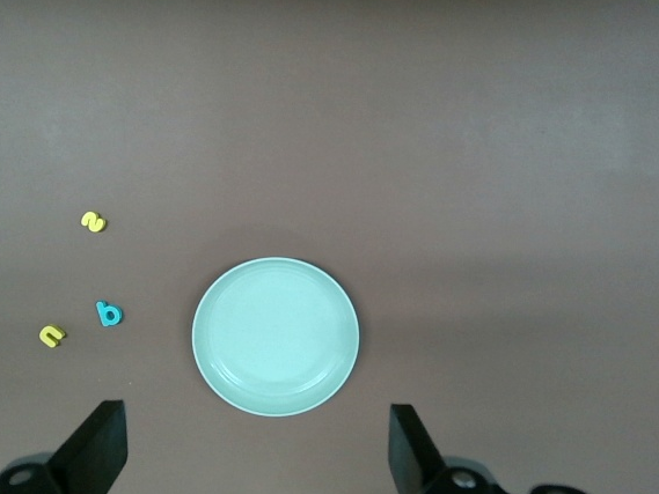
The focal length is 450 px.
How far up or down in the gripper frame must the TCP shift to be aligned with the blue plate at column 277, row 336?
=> Down 9.0 centimetres.
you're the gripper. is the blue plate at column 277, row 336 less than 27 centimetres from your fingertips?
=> No.
